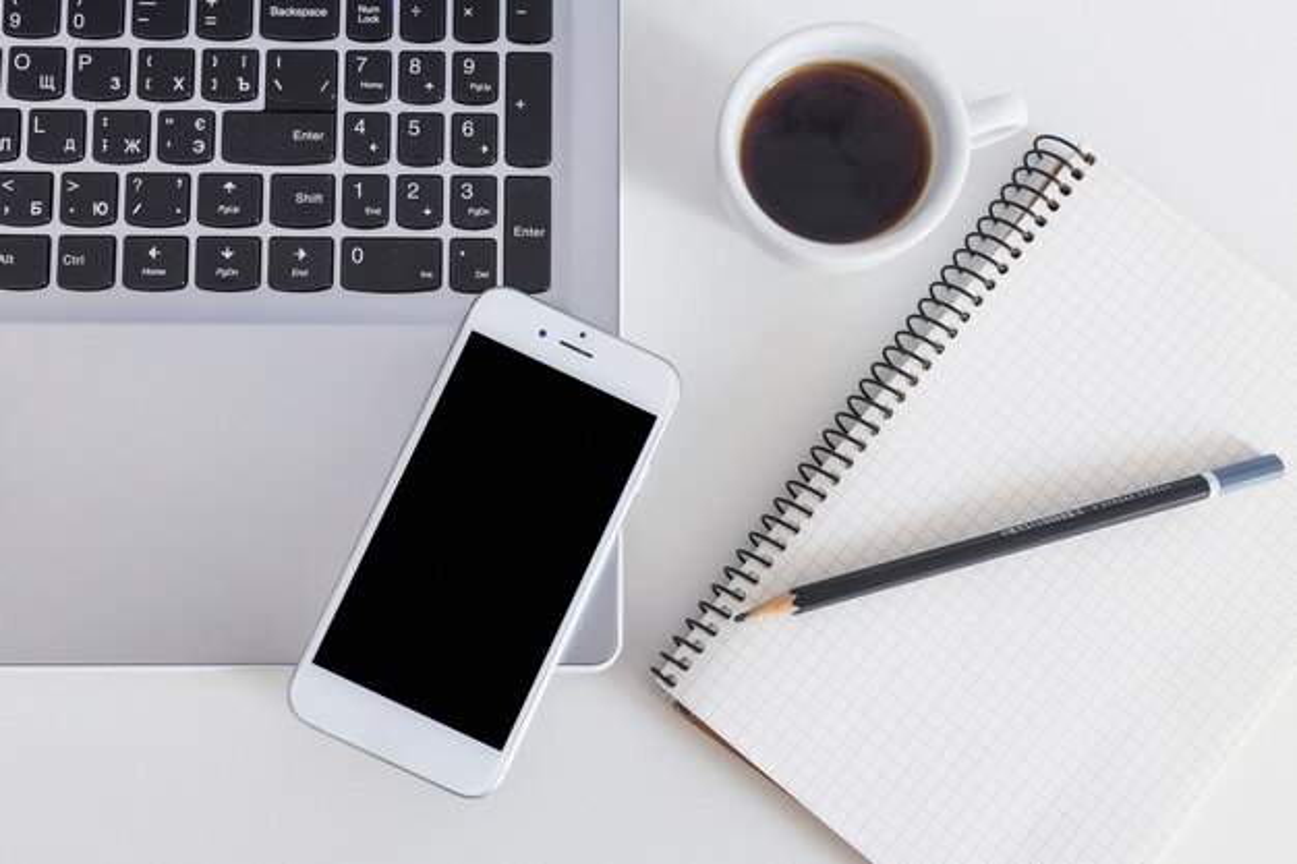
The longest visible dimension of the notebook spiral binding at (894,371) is 20.8 centimetres.
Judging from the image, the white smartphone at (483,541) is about 13.8 centimetres long.
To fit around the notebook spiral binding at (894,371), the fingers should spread 1.4 centimetres.
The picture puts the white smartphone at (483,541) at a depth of 57.4 centimetres.
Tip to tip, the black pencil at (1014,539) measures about 16.8 centimetres.
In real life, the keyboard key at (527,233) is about 3.3 centimetres long.
